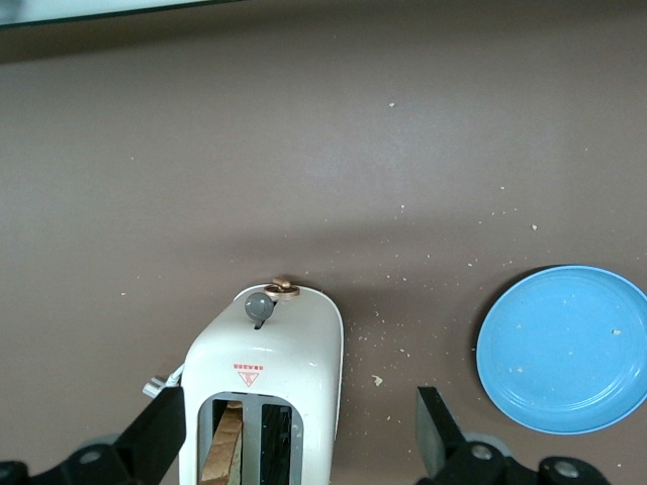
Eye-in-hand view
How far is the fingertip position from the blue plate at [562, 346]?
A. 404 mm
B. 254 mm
A.
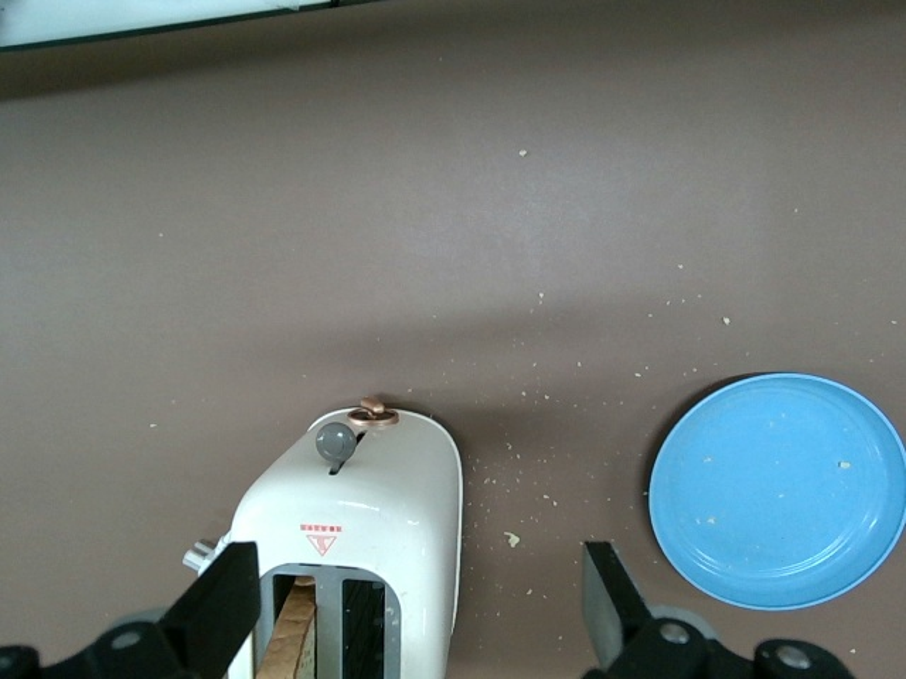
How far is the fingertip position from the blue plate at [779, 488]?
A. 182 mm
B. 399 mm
B.
